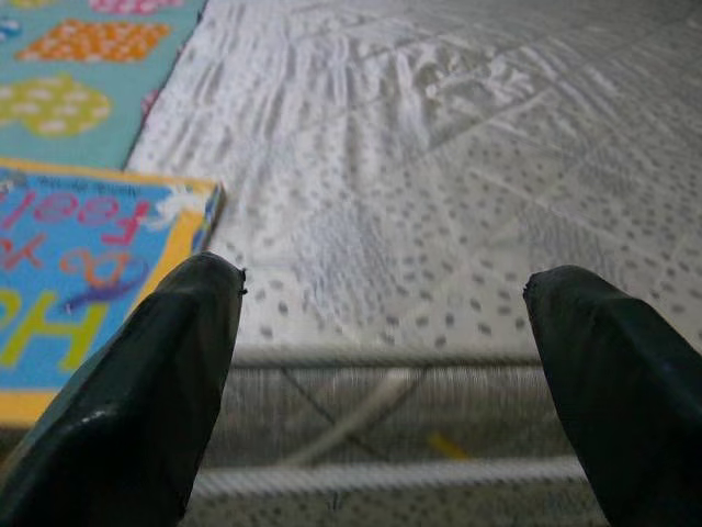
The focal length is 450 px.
From where the picture was taken, the spot at pixel (562,306) is about 9 centimeters away.
Depth-wise, of the spot at pixel (411,205) and the book at (77,296), the nearer is the book at (77,296).
From the camera's viewpoint, the farther of the spot at pixel (640,368) and the spot at pixel (625,168) is the spot at pixel (625,168).
